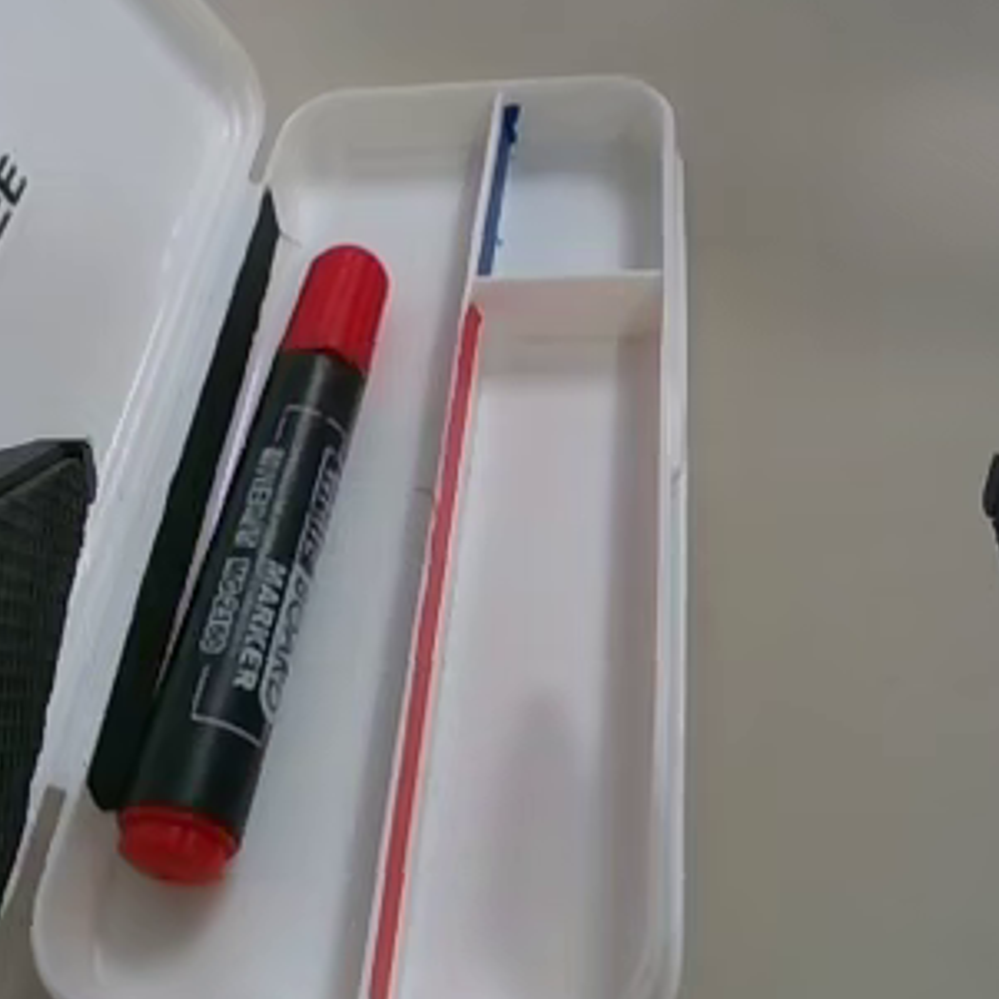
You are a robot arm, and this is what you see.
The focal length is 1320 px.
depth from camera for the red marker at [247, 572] ~22.3 centimeters
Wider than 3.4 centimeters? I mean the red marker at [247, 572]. nope
